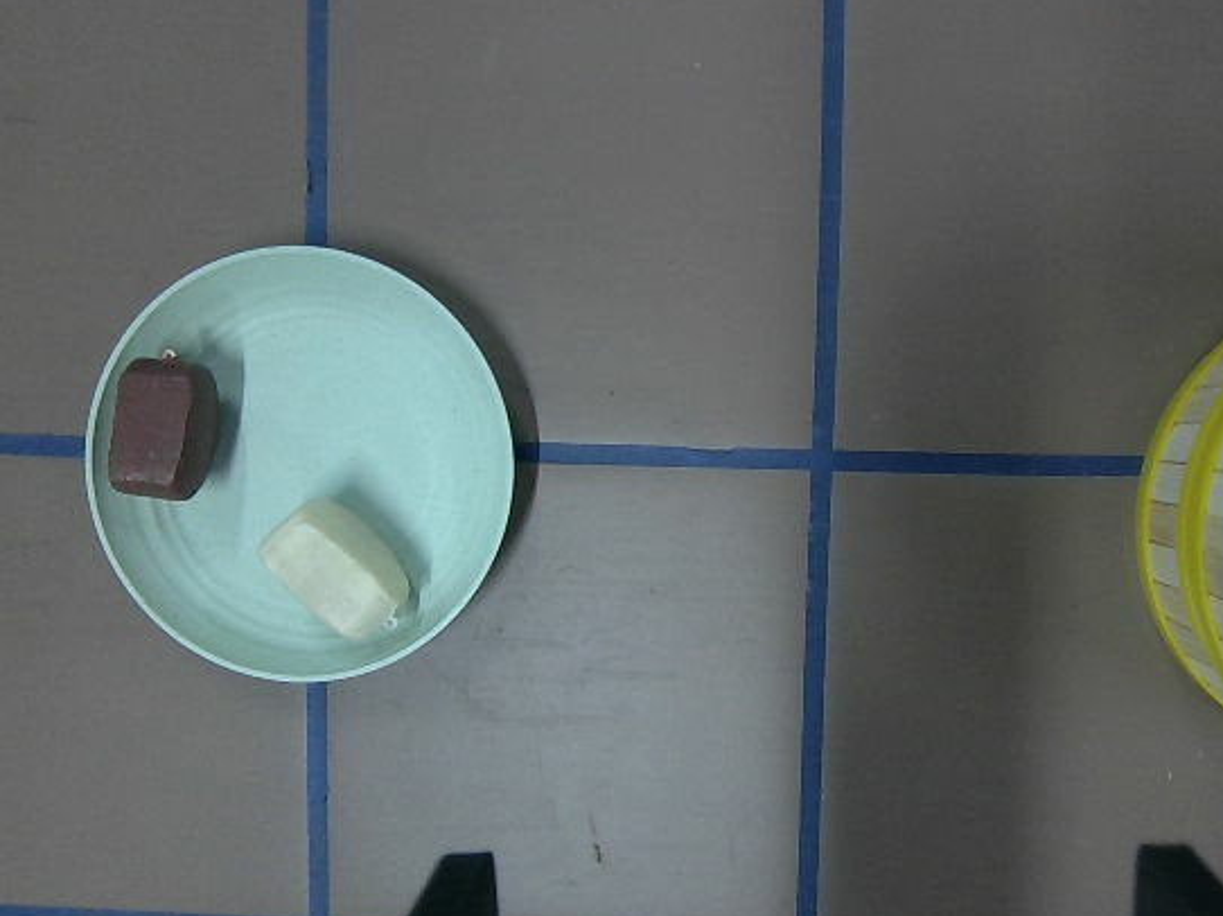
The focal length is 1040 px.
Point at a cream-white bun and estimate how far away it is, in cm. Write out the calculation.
Position in the image: (341, 571)
Opposite edges: (289, 519), (394, 624)
Span in pixels = √((394 - 289)² + (624 - 519)²) = 148 px
Actual span ≈ 6.5 cm
Depth = focal length · actual span / span in pixels = 1040 · 6.5 / 148 = 45.7 cm
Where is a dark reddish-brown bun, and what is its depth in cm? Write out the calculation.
Position in the image: (159, 427)
Opposite edges: (156, 497), (175, 358)
Span in pixels = √((175 - 156)² + (497 - 358)²) = 140 px
Actual span ≈ 6.2 cm
Depth = focal length · actual span / span in pixels = 1040 · 6.2 / 140 = 46.1 cm
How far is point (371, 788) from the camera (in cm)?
51.0
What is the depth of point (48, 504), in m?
0.508
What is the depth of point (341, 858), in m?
0.513
